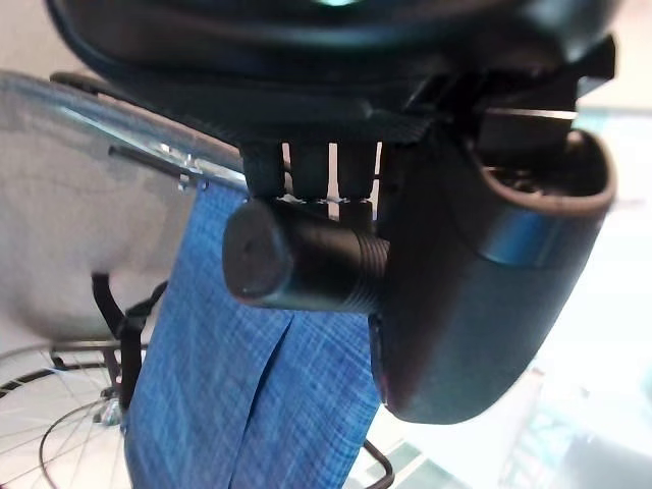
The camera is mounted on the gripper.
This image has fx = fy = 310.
Pixel (422, 254) appears at a camera distance of 3in.
The vector from pixel (111, 59) to pixel (13, 229) has a length of 29in.
Weighing pixel (79, 272) against pixel (331, 232) for camera distance, the nearer is pixel (331, 232).
The estimated depth of pixel (13, 229) from the camera is 22in.
